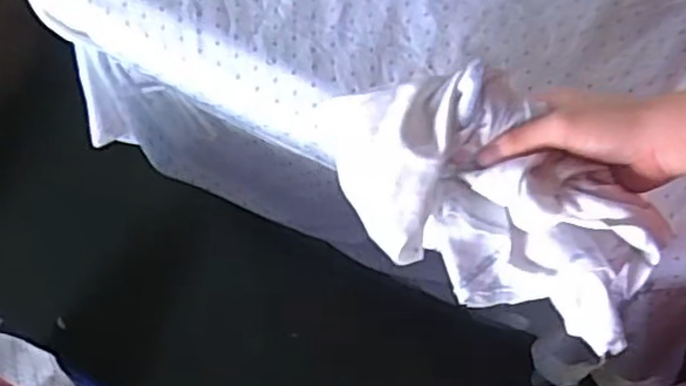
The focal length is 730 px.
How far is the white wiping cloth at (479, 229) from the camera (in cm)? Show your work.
Edges: (340, 100), (625, 346)
True size ≈ 22.5 cm
Size in pixels = sqrt((625 - 340)^2 + (346 - 100)^2) = 376 px
Distance from the camera = focal length * true size / size in pixels = 730 * 22.5 / 376 = 43.7 cm
